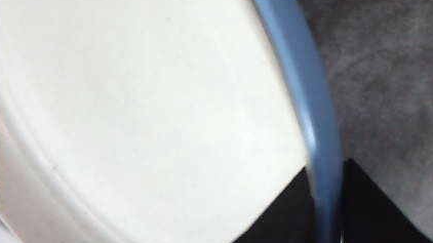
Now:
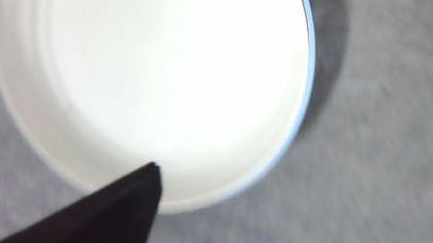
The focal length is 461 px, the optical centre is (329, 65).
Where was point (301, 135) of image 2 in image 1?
hidden
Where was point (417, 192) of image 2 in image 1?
out of view
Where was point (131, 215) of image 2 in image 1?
on the gripper
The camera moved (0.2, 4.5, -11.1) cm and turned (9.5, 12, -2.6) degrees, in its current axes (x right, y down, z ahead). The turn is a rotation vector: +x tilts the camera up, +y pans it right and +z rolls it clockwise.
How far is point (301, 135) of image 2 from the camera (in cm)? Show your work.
In image 1: hidden, so can't triangulate
Estimated depth ≈ 28.3 cm
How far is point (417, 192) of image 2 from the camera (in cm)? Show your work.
In image 1: out of view, so can't triangulate
Estimated depth ≈ 26.7 cm
